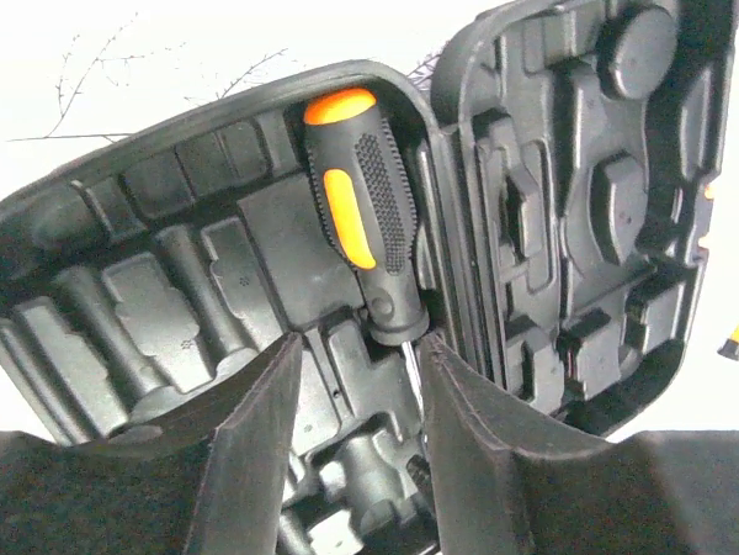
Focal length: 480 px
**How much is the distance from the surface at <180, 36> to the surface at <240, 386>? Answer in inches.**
It's about 4.2in.

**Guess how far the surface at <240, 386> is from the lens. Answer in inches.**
Approximately 3.9in.

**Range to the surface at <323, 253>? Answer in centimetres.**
Looks like 16.6cm.

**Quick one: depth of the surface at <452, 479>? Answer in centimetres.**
Maybe 10.1cm.

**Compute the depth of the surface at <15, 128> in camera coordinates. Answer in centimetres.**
About 13.2cm.

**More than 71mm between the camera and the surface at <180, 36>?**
yep

